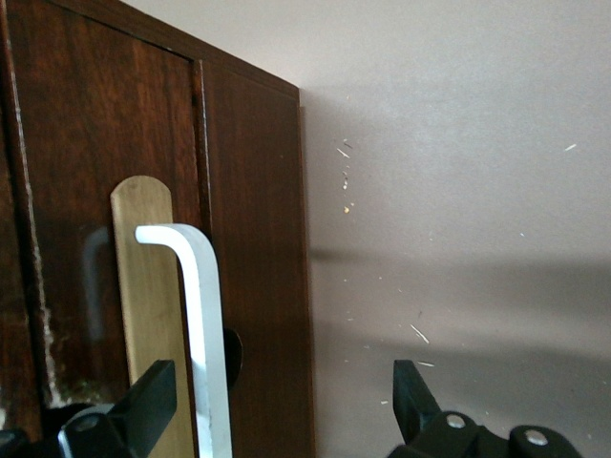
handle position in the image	[205, 325]
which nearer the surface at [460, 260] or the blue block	blue block not found
